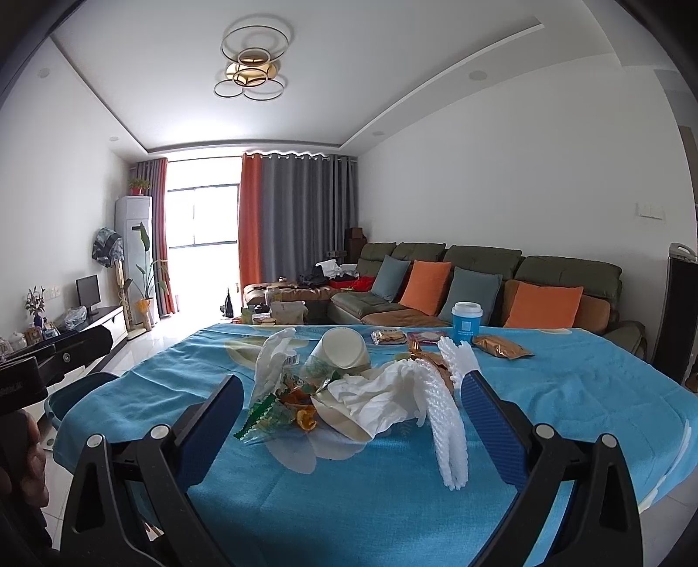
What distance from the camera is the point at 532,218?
155.0cm

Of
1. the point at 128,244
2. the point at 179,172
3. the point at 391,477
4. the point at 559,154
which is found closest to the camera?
the point at 391,477

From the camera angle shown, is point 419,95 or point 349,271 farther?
point 349,271

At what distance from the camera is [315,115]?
261.5 cm

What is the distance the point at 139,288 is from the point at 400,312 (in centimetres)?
329.9

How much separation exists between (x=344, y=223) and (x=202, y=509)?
4454 millimetres

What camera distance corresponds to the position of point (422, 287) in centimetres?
211.1

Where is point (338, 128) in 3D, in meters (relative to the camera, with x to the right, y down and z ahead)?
(-0.179, -2.350, 3.088)

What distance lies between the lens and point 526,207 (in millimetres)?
1589

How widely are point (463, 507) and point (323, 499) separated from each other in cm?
10.8

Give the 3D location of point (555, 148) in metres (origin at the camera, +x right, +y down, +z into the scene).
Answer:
(1.425, -1.071, 1.222)

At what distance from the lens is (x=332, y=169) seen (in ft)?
13.310

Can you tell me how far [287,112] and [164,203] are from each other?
87.78 inches

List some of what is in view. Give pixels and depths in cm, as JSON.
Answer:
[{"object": "upright blue lidded cup", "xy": [466, 322], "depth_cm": 46.3}, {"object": "plastic bag", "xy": [273, 362], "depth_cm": 28.0}, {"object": "tipped white paper cup", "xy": [343, 349], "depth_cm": 30.1}, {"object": "blue tablecloth", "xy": [349, 502], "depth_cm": 16.1}, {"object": "gold snack packet", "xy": [500, 348], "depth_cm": 41.4}]

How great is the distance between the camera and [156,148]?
2.549m

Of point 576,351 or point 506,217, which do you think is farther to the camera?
point 506,217

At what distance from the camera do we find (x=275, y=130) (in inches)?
116.32

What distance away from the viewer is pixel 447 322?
5.607 ft
